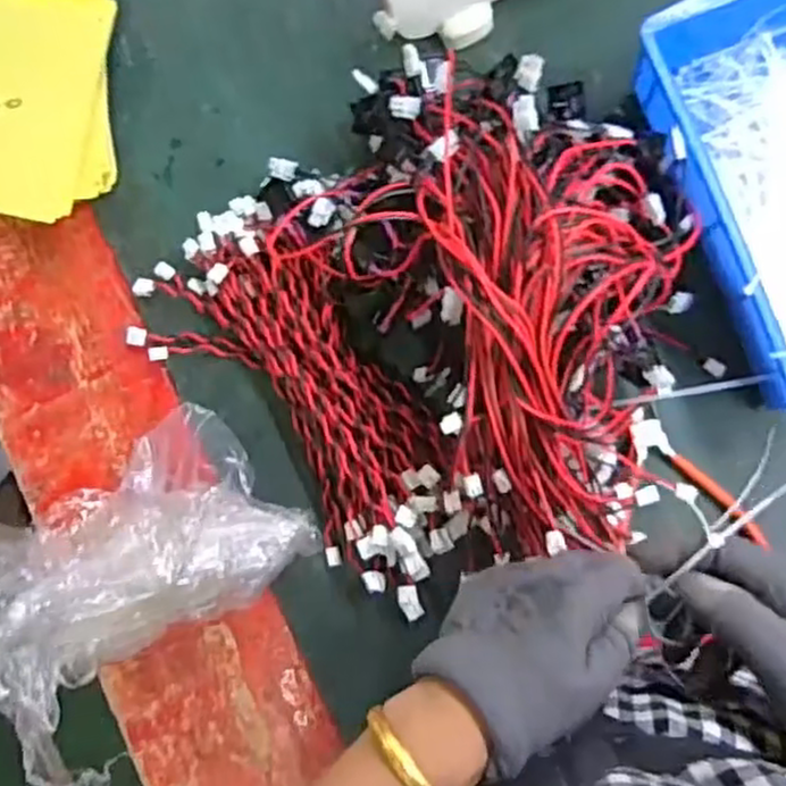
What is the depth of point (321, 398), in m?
0.602
